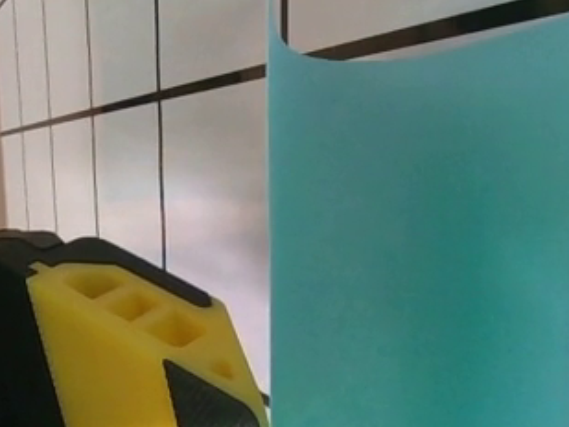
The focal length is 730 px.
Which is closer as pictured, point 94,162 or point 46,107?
point 94,162

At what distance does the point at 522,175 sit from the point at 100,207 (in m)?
0.279

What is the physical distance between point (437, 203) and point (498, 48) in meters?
0.032

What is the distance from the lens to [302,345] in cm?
20.5

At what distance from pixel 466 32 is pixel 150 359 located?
87mm

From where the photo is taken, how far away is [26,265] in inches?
6.00

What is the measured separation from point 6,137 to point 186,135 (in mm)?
406

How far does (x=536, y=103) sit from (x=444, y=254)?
3.6 cm

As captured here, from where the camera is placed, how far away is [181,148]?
0.276 metres

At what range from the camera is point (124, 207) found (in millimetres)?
342

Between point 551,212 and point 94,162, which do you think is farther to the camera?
point 94,162

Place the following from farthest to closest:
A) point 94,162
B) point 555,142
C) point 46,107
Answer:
1. point 46,107
2. point 94,162
3. point 555,142

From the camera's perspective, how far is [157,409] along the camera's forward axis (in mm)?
136

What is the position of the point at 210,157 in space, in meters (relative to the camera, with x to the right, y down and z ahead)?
(-0.025, -0.019, 0.253)

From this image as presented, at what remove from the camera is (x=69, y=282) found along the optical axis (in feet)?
0.497

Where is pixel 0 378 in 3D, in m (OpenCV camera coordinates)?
(-0.067, 0.038, 0.164)

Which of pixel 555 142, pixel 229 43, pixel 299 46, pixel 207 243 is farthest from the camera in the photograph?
pixel 207 243

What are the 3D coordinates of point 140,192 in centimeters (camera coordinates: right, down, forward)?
(-6.3, -0.9, 32.0)

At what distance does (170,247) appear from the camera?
292mm

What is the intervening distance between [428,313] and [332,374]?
0.143ft

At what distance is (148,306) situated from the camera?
0.150 metres

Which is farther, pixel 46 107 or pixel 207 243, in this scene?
pixel 46 107

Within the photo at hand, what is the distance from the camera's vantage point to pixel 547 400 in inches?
5.13
